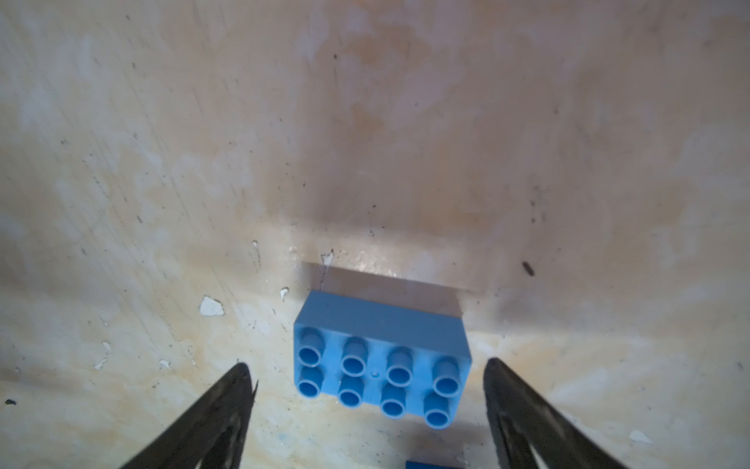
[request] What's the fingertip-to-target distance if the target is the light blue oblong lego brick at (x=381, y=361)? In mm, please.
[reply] 7 mm.
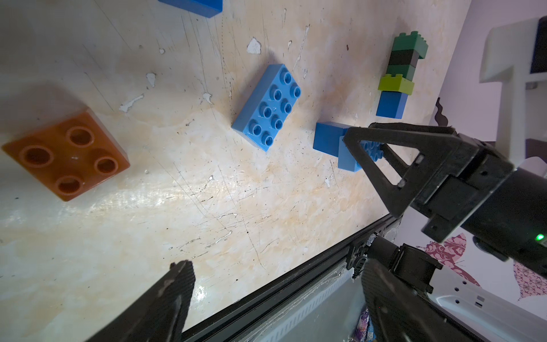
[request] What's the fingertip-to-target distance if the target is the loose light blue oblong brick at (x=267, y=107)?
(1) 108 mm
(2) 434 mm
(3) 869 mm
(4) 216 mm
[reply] (1)
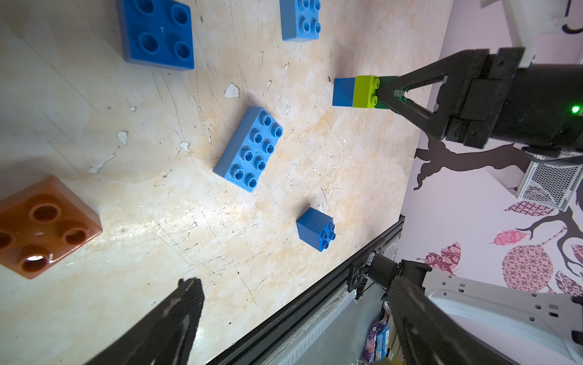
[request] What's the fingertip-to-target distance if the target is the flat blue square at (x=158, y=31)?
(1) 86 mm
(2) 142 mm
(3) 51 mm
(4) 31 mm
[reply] (2)
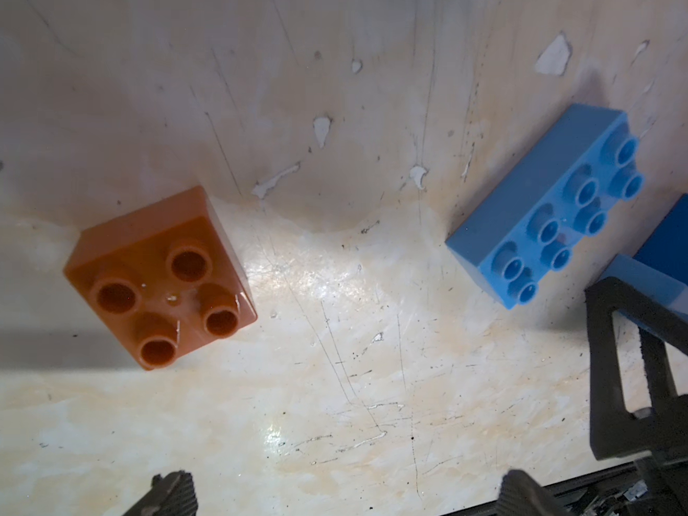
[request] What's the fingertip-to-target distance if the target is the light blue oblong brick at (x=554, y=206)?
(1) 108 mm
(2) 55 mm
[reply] (1)
